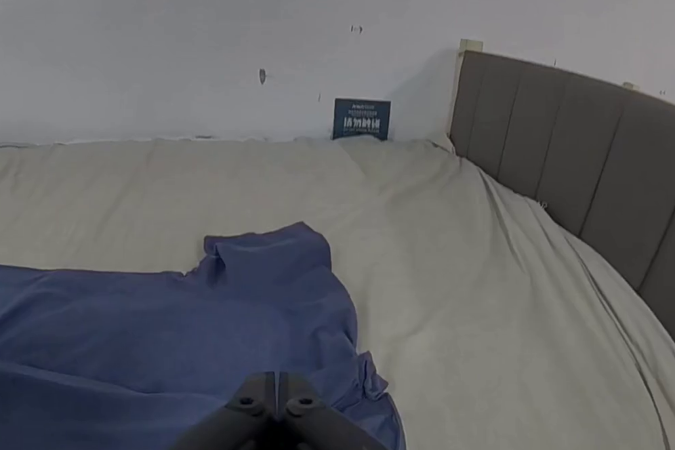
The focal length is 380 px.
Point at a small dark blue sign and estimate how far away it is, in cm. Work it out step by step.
Location: (354, 116)
Endpoints: (334, 118), (389, 120)
Apparent size = sqrt((389 - 334)**2 + (120 - 118)**2) = 55 px
True size ~ 17.4 cm
Distance = focal length * true size / apparent size = 380 * 17.4 / 55 = 120.2 cm
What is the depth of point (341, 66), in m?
1.075
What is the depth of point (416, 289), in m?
0.468
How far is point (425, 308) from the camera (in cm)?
44.0
